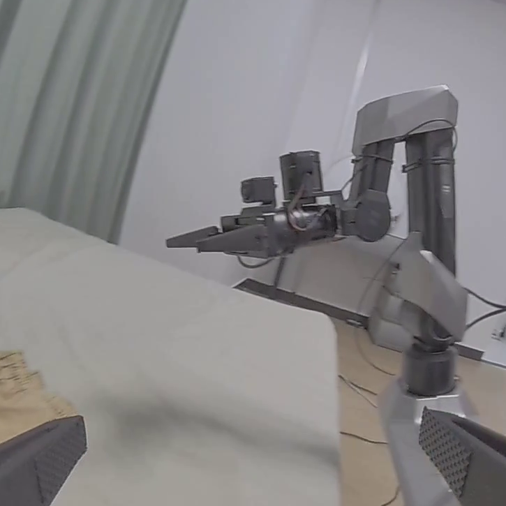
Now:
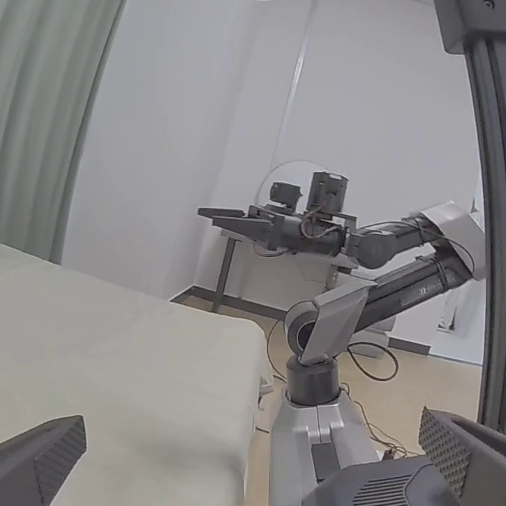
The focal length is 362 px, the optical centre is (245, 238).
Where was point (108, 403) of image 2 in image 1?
[199, 389]
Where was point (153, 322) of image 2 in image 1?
[228, 309]
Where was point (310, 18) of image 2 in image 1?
[374, 10]
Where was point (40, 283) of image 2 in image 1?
[111, 265]
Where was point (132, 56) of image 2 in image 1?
[198, 42]
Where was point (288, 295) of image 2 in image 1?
[341, 292]
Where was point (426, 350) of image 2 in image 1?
[480, 355]
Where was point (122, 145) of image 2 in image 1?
[186, 131]
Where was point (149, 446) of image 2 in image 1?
[249, 436]
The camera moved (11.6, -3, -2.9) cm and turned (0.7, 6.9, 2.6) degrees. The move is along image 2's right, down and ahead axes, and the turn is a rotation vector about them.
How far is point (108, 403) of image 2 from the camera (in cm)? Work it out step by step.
In image 1: (199, 389)
Lens distortion: too large to triangulate
Depth ≈ 61.4 cm
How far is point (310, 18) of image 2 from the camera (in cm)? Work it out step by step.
In image 1: (374, 10)
Lens distortion: too large to triangulate
Depth ≈ 277.3 cm
